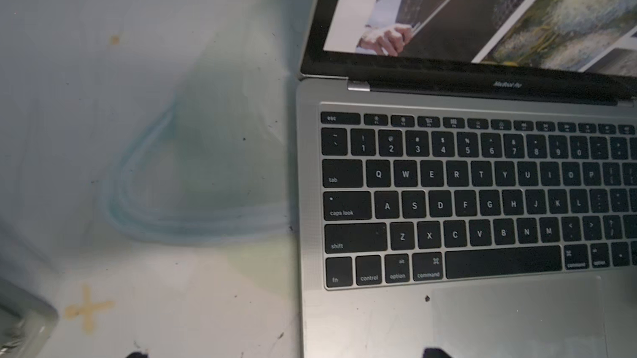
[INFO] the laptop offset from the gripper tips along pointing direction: 0.12 m
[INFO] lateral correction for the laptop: right
